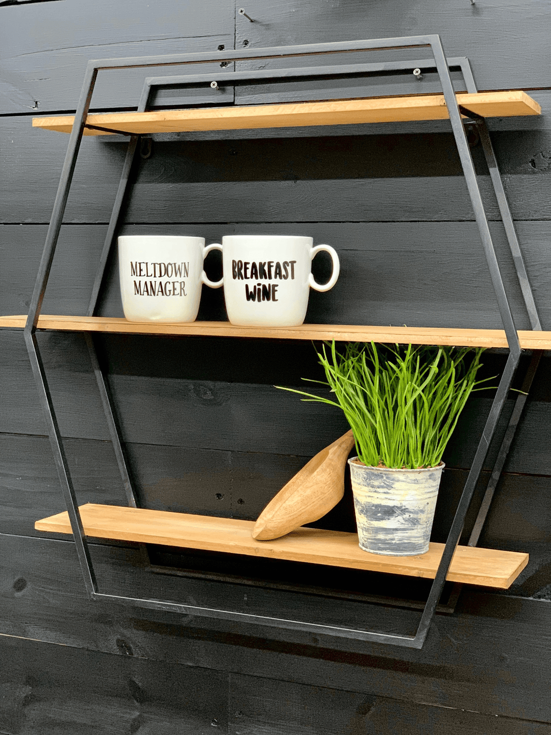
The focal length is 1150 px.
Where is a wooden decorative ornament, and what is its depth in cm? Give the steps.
Pixel: (307, 492)
Opposite edges: (260, 540), (352, 436)
Span in the image = sqrt((352 - 260)**2 + (540 - 436)**2) = 139 px
Real span ~ 14.9 cm
Depth = focal length * real span / span in the image = 1150 * 14.9 / 139 = 123.3 cm
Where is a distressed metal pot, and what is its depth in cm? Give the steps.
Pixel: (395, 507)
Opposite edges: (385, 467), (405, 556)
Span in the image = sqrt((405 - 385)**2 + (556 - 467)**2) = 91 px
Real span ~ 9.3 cm
Depth = focal length * real span / span in the image = 1150 * 9.3 / 91 = 117.5 cm
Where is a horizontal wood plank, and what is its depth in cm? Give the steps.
Pixel: (300, 115)
Opposite edges: (36, 126), (535, 104)
Span in the image = sqrt((535 - 36)**2 + (126 - 104)**2) = 499 px
Real span ~ 51.3 cm
Depth = focal length * real span / span in the image = 1150 * 51.3 / 499 = 118.2 cm
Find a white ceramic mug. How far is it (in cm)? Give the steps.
Pixel: (270, 278)
Opposite edges: (225, 287), (340, 265)
Span in the image = sqrt((340 - 225)**2 + (287 - 265)**2) = 117 px
Real span ~ 12.1 cm
Depth = focal length * real span / span in the image = 1150 * 12.1 / 117 = 118.9 cm
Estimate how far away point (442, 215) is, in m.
1.26
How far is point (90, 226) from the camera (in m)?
1.40
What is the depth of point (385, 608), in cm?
131.0
